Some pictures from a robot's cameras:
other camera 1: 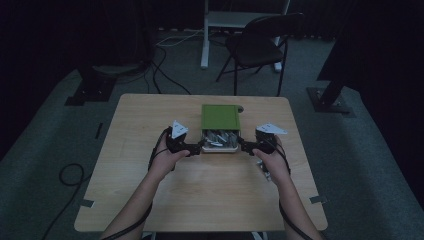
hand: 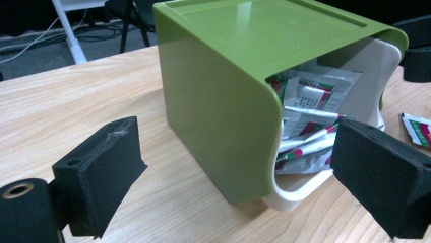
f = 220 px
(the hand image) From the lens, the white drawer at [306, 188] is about 138 mm away.
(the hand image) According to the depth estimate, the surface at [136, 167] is 90 mm from the camera.
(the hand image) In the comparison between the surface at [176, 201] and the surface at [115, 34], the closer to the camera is the surface at [176, 201].
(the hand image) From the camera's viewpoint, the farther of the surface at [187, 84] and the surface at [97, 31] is the surface at [97, 31].
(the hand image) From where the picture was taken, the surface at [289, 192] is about 136 mm away.
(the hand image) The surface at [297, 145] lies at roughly 150 mm from the camera.
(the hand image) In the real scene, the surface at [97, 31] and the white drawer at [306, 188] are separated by 2039 mm, point to point.
